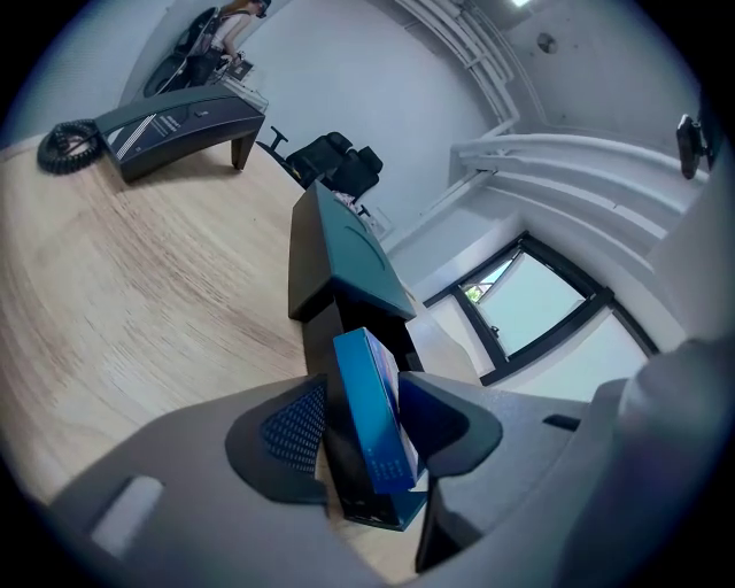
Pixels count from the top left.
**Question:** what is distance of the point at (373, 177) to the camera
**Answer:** Approximately 1925 mm

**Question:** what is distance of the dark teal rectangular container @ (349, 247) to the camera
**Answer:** Approximately 197 mm

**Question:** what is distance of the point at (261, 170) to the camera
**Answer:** Approximately 284 mm

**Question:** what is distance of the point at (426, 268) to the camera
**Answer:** Approximately 1670 mm

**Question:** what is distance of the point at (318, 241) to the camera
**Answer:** Approximately 167 mm

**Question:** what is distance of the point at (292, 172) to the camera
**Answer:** Approximately 1362 mm

